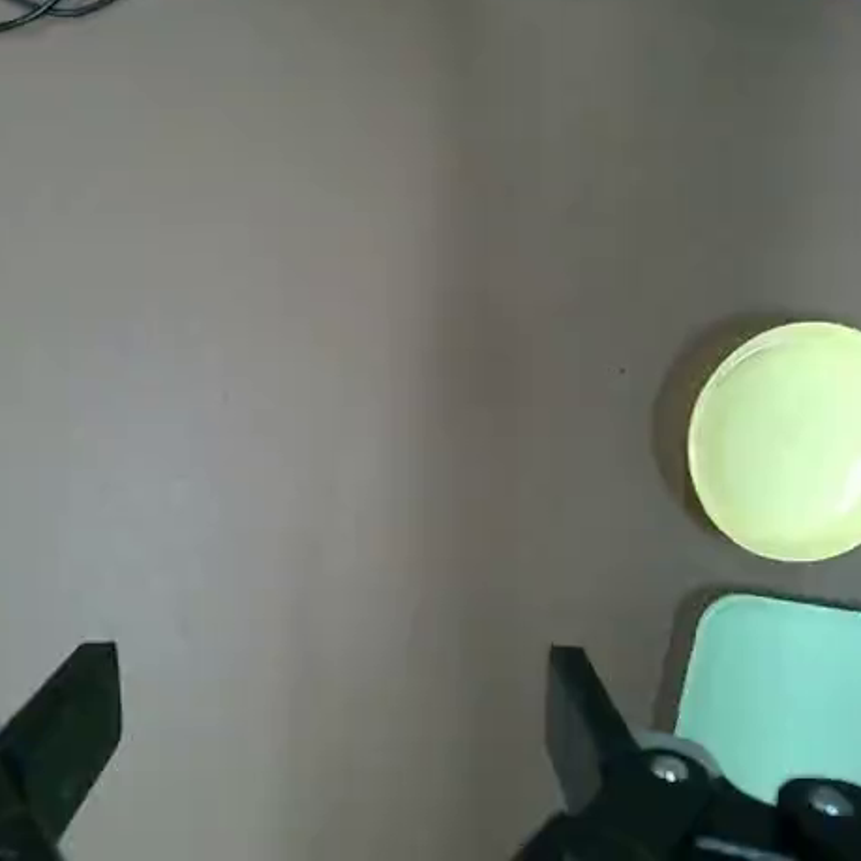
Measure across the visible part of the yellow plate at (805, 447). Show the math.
Real size ≈ 18.4 cm
Opposite edges: (805, 323), (805, 559)
Size in the image = 559 - 323 = 236 px
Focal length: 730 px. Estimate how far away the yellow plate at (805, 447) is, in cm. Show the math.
Depth = focal length * real size / size in the image = 730 * 18.4 / 236 = 56.9 cm
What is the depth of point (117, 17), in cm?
52.0
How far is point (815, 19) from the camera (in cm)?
54.0
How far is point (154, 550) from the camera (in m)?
0.556
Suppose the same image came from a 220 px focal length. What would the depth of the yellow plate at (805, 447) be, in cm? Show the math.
Depth = focal length * real size / size in the image = 220 * 18.4 / 236 = 17.2 cm
